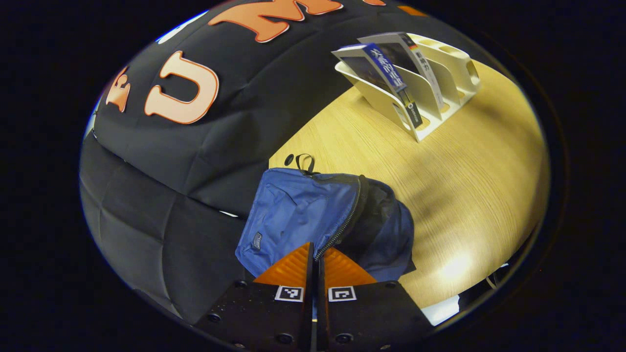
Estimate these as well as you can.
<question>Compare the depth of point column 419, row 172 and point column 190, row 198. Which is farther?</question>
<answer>point column 190, row 198</answer>
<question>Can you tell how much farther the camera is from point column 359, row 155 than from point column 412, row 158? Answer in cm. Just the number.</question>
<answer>11.0</answer>
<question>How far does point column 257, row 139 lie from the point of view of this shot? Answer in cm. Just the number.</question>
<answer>62.8</answer>
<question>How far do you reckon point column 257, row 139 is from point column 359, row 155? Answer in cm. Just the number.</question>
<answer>45.0</answer>
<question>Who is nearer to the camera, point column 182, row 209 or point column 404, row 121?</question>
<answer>point column 404, row 121</answer>
